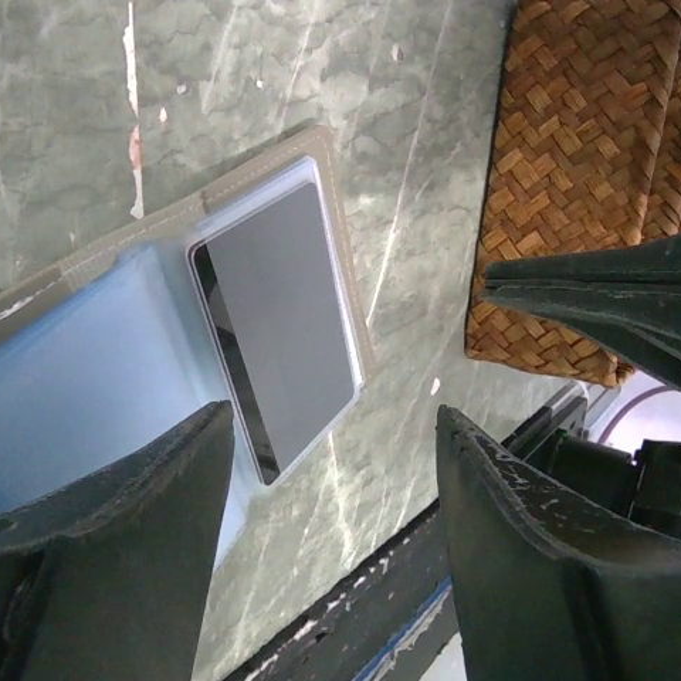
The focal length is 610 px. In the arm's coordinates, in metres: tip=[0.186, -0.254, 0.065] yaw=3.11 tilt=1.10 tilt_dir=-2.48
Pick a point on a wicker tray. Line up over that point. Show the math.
Wicker tray: at (617, 91)
Going straight down, the gripper lands at: (208, 381)
Gap right in the picture ≈ 0.198 m
Gap up in the picture ≈ 0.093 m
Picture right, in the arm's axes = (cos(yaw), sin(yaw)) = (cos(3.11), sin(3.11)) = (-1.000, 0.032)
Picture up, in the arm's axes = (-sin(yaw), cos(yaw)) = (-0.032, -1.000)
Move = gap right × picture right + gap up × picture up = 0.198 × (-1.000, 0.032) + 0.093 × (-0.032, -1.000) = (-0.201, -0.087) m
Target = tip + move = (0.186, -0.254) + (-0.201, -0.087) = (-0.015, -0.341) m
Distance to move = √((-0.201)² + (-0.087)²) = 0.219 m
Already lined up (within 0.02 m)? 0.219 ≥ 0.02, so no
